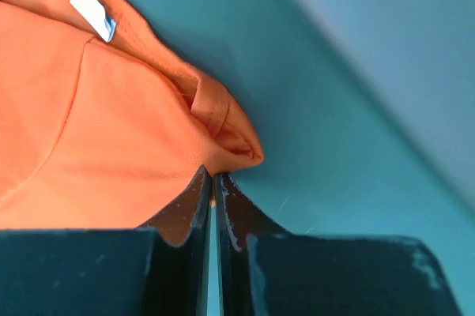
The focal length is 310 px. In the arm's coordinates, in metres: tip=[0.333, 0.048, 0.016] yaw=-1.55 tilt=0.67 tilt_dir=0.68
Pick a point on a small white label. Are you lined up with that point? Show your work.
Small white label: at (84, 0)
Where the gripper would land if lowered vertically: (217, 167)
Offset right in the image ≈ -0.064 m
Offset up in the image ≈ 0.076 m
Image right, in the arm's axes = (cos(yaw), sin(yaw)) = (cos(-1.55), sin(-1.55)) = (0.021, -1.000)
Image up, in the arm's axes = (-sin(yaw), cos(yaw)) = (1.000, 0.021)
Move = offset right × image right + offset up × image up = -0.064 × (0.021, -1.000) + 0.076 × (1.000, 0.021) = (0.075, 0.066) m
Target = tip + move = (0.333, 0.048) + (0.075, 0.066) = (0.408, 0.114) m
Distance to move = √(0.075² + 0.066²) = 0.100 m
Lined up (within 0.02 m)? 0.100 ≥ 0.02, so no
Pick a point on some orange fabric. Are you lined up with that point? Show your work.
Orange fabric: at (91, 130)
Where the gripper would land if lowered vertically: (217, 167)
Offset right in the image ≈ -0.070 m
Offset up in the image ≈ 0.011 m
Image right, in the arm's axes = (cos(yaw), sin(yaw)) = (cos(-1.55), sin(-1.55)) = (0.021, -1.000)
Image up, in the arm's axes = (-sin(yaw), cos(yaw)) = (1.000, 0.021)
Move = offset right × image right + offset up × image up = -0.070 × (0.021, -1.000) + 0.011 × (1.000, 0.021) = (0.010, 0.070) m
Target = tip + move = (0.333, 0.048) + (0.010, 0.070) = (0.343, 0.118) m
Distance to move = √(0.010² + 0.070²) = 0.071 m
Lined up (within 0.02 m)? 0.071 ≥ 0.02, so no
